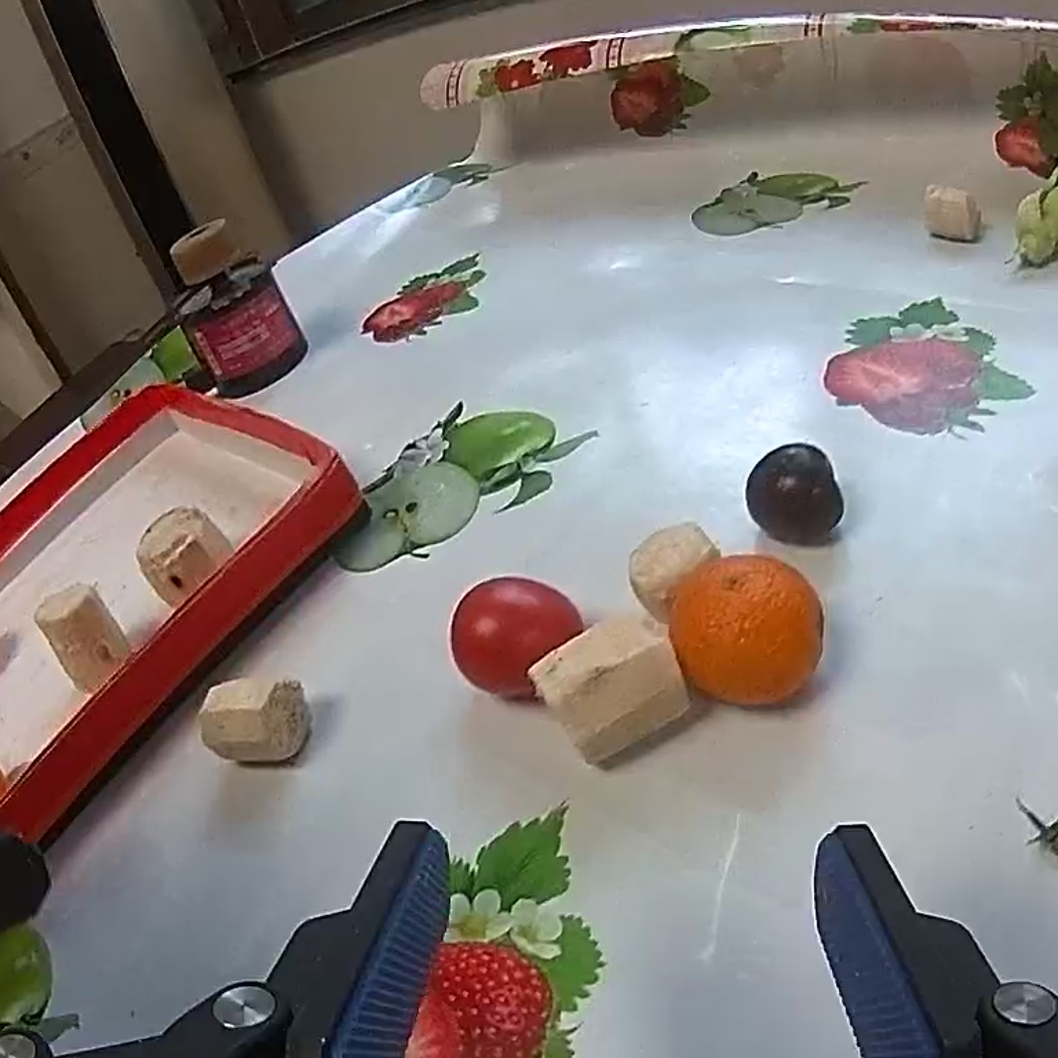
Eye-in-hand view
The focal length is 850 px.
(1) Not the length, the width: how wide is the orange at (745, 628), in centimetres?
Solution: 3.5 cm
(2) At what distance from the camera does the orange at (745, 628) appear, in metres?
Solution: 0.189 m
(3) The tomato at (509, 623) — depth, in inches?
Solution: 8.3 in
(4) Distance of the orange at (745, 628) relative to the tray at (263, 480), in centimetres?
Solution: 24.2 cm
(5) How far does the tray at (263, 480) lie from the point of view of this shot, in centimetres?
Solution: 33.6 cm
